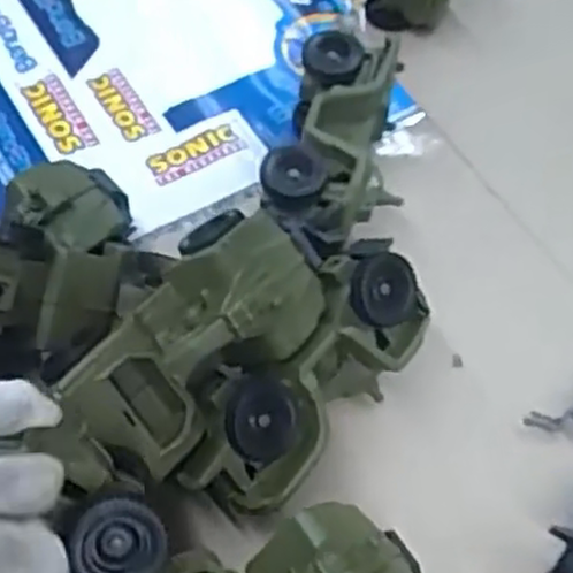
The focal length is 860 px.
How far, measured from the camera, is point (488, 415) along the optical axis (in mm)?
577

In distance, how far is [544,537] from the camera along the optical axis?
53.6 cm

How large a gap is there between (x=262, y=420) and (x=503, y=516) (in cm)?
17.4

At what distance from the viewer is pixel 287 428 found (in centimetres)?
47.0

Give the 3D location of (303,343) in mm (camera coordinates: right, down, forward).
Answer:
(9, 34, 508)

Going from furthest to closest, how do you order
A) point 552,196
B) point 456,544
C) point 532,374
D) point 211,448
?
point 552,196, point 532,374, point 456,544, point 211,448

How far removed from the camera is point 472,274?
2.061 ft

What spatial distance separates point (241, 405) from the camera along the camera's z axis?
1.551ft

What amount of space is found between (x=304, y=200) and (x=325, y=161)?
35mm

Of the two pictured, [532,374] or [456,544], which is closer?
[456,544]

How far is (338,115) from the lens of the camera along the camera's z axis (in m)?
0.625

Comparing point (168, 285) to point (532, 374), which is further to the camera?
point (532, 374)

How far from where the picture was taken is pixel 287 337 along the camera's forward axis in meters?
0.495

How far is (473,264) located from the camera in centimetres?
63.4

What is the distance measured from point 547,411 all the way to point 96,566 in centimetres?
33.5

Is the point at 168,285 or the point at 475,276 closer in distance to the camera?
the point at 168,285

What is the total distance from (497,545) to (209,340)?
22.1 centimetres

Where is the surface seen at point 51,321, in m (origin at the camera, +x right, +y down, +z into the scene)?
(-0.136, 0.020, 0.487)

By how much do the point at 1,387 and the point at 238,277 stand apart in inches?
7.09

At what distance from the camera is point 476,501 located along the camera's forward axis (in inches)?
21.54

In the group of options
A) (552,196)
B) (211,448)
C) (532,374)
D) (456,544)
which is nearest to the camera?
(211,448)

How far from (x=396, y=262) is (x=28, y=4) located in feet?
1.448

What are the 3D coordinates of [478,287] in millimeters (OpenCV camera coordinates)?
(133, 1, 624)
